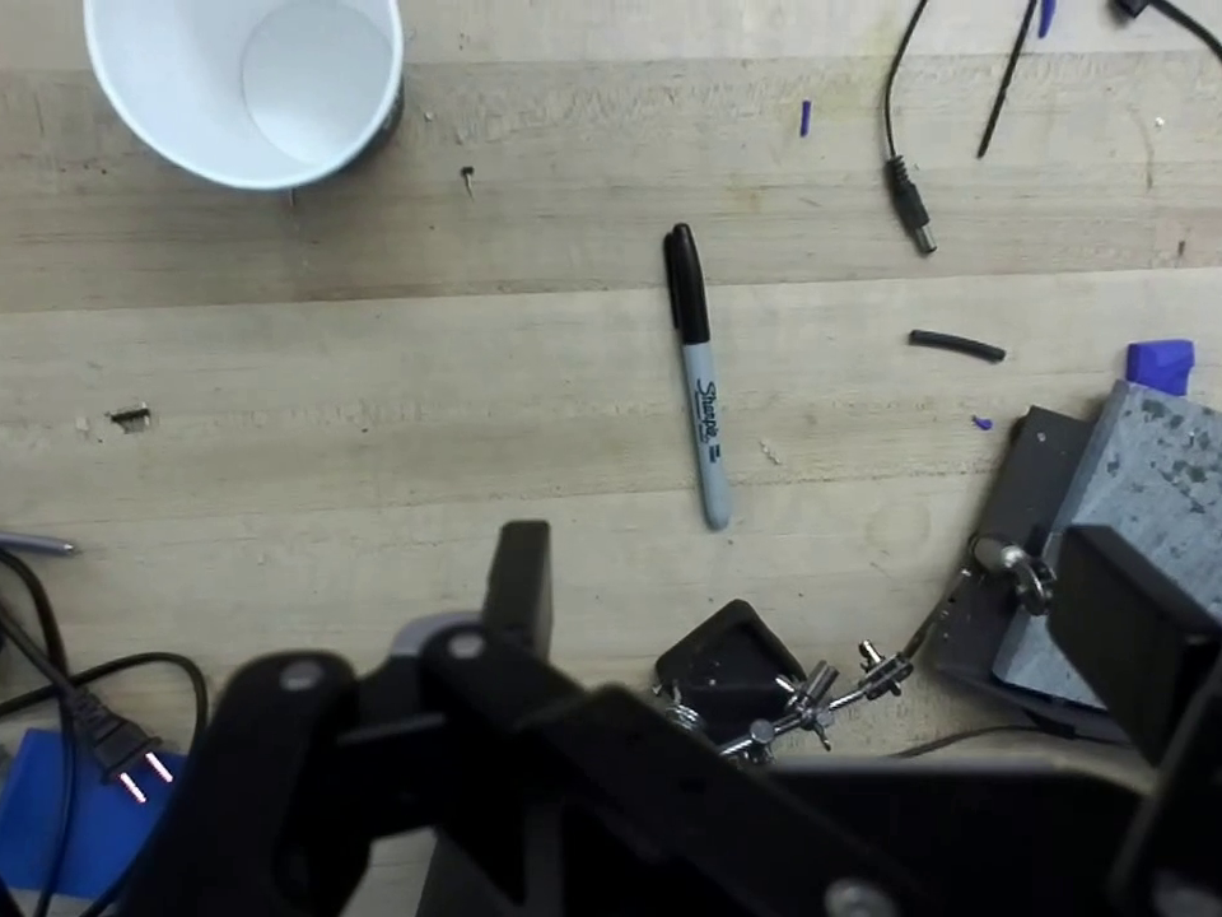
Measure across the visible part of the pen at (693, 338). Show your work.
Physical span ≈ 13.6 cm
Edges: (677, 224), (720, 528)
Span in the image = √((720 − 677)² + (528 − 224)²) = 307 px
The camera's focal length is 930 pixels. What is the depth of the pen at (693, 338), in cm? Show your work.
Depth = focal length × physical span / span in the image = 930 × 13.6 / 307 = 41.2 cm
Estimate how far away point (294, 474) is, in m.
0.410
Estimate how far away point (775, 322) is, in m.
0.414
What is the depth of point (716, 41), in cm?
38.5
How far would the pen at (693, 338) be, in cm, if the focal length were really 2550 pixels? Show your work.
Depth = focal length × physical span / span in the image = 2550 × 13.6 / 307 = 113.0 cm
